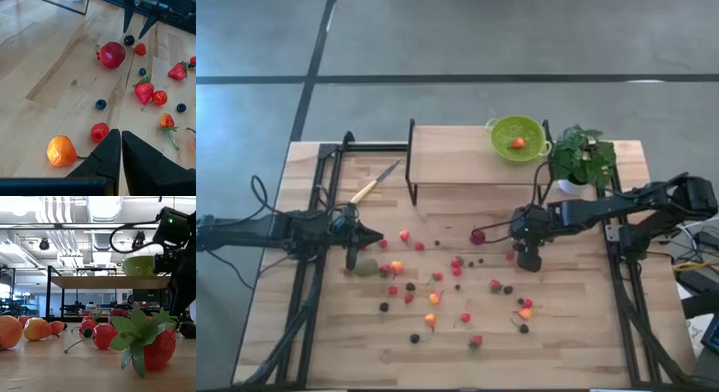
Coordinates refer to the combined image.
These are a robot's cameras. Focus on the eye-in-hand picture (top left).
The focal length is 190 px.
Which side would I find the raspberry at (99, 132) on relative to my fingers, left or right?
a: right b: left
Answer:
b
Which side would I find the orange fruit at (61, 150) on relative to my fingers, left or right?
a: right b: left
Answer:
b
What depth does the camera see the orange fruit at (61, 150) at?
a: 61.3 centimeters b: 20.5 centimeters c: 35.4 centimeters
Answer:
b
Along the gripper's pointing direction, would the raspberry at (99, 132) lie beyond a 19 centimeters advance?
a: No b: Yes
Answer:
a
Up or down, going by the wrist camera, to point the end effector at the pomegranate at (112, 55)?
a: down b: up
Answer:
b
